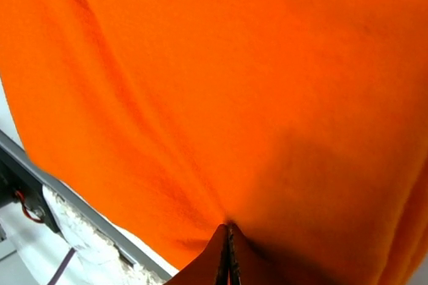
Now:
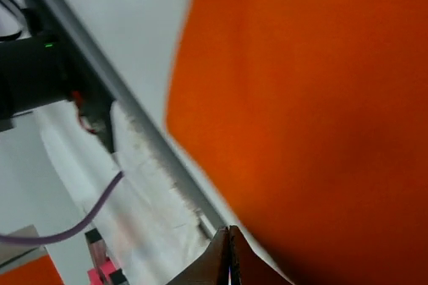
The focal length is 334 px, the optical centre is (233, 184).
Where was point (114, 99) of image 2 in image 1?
[42, 184]
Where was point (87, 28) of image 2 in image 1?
[14, 139]
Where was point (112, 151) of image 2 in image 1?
[57, 231]
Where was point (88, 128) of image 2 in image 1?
[37, 219]
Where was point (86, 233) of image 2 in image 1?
out of view
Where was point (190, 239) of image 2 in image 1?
[121, 274]
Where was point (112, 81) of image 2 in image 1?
[39, 171]
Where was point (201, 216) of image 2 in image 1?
[119, 247]
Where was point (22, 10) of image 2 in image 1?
out of view
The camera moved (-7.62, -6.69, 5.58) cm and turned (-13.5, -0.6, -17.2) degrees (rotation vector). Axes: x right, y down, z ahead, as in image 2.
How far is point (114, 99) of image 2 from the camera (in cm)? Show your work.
In image 1: (42, 184)
Lens distortion: small
Without the rotation = (42, 184) rotated by (13.5, 0.6, 17.2) degrees = (58, 46)
Shift in x = 58 − 114 = -56 px
Pixels from centre = 58 − 233 = -175 px
Depth = (focal length × move right − pixels from centre × move ahead) ÷ shift = (334 × (-7.62) − (-175) × 5.58) ÷ (-56) = (-2545.08 − (-976.5)) ÷ (-56) = -1568.58 ÷ (-56) = 28.0 cm
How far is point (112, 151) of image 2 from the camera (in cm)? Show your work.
In image 1: (57, 231)
Lens distortion: small
Without the rotation = (57, 231) rotated by (13.5, 0.6, 17.2) degrees = (65, 99)
Shift in y = 99 − 151 = -52 px
Pixels from centre = 99 − 184 = -85 px
Depth = (focal length × move down − pixels from centre × move ahead) ÷ shift = (334 × (-6.69) − (-85) × 5.58) ÷ (-52) = (-2234.46 − (-474.3)) ÷ (-52) = -1760.16 ÷ (-52) = 33.8 cm
